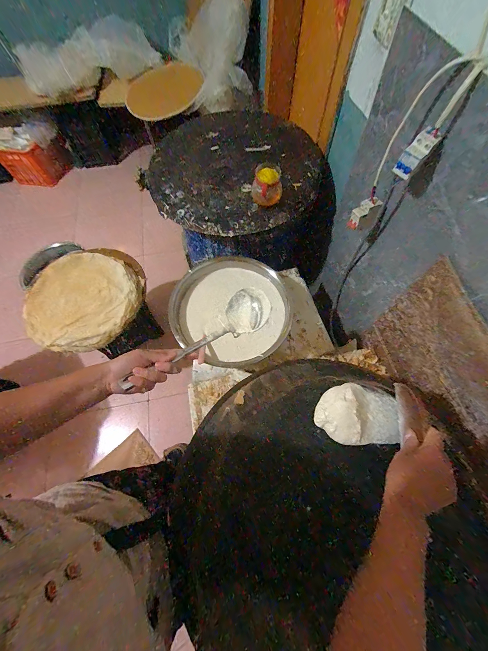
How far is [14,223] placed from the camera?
1456mm

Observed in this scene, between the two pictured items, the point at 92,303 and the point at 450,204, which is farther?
the point at 92,303

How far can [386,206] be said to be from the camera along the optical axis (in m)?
0.662

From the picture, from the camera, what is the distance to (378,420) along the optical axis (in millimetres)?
489

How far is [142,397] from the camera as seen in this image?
1.301 meters

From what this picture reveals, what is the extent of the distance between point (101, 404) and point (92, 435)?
15.8cm

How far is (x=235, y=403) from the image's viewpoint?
51.7cm

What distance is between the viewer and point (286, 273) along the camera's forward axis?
39.65 inches

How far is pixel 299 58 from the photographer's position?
753 mm

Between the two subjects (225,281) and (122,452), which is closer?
(225,281)

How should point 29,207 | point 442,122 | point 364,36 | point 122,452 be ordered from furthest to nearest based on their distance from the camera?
point 29,207 > point 122,452 > point 364,36 > point 442,122

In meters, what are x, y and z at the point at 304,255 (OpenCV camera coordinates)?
(0.247, -0.285, 1.025)

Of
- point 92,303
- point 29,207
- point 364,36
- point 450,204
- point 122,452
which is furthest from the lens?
point 29,207

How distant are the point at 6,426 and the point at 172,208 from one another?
766 millimetres

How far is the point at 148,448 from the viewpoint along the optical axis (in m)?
1.261

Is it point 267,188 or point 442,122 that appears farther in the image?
point 267,188

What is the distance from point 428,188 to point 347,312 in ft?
1.733

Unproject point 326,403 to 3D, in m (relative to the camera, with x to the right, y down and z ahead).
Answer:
(0.160, 0.151, 0.485)

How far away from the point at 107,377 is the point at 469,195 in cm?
71.5

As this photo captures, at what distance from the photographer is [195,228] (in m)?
0.843

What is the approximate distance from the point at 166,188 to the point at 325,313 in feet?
2.551

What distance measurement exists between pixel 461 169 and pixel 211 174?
0.655 metres

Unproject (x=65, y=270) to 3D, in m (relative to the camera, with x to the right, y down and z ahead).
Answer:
(-0.791, -0.244, 1.107)
